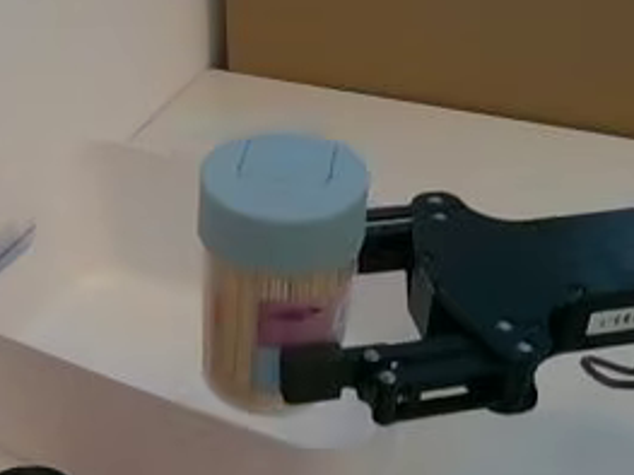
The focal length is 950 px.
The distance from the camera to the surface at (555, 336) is 12.6 inches.
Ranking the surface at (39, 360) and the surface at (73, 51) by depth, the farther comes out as the surface at (73, 51).
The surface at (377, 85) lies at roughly 37.3 inches from the camera.
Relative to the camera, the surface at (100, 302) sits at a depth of 26.5 inches.
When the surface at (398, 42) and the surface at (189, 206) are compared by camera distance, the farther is the surface at (398, 42).
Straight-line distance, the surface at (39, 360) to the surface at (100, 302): 7.7 inches.
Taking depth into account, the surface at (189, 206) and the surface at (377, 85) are 14.4 inches apart.
